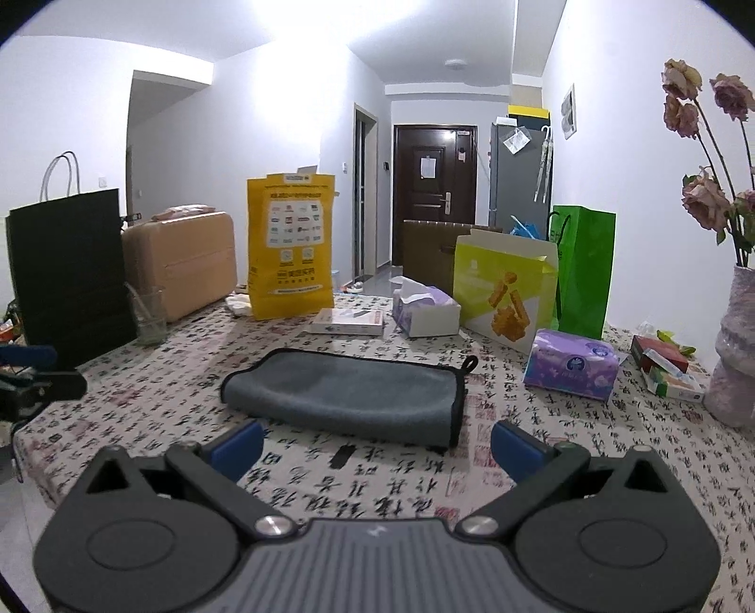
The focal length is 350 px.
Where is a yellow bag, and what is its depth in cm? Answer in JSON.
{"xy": [289, 207], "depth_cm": 63.0}
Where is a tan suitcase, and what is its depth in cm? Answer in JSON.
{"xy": [187, 256], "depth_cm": 69.6}
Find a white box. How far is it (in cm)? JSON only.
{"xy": [423, 311], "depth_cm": 62.7}
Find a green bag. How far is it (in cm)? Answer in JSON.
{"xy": [583, 233], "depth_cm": 51.7}
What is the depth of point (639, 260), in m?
0.953
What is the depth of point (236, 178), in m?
2.953
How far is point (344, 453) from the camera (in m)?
0.350
